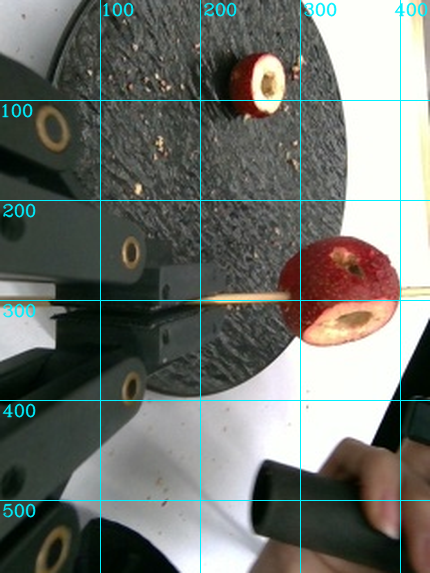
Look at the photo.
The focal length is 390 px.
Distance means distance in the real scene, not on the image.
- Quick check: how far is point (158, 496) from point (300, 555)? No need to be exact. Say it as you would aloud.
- Ten centimetres.
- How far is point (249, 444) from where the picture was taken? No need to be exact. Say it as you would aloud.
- Twenty-eight centimetres.
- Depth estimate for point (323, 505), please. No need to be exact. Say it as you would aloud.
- Thirteen centimetres.
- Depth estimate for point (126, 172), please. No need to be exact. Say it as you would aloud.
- Fifteen centimetres.
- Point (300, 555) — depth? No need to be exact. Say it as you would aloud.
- Fourteen centimetres.
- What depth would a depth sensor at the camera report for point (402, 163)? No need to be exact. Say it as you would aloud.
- Thirty-nine centimetres.
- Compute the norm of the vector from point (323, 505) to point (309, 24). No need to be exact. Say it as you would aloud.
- Twenty-three centimetres.
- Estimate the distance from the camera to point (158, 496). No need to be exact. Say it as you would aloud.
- Twenty-two centimetres.
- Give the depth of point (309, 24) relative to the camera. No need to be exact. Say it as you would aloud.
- Twenty centimetres.
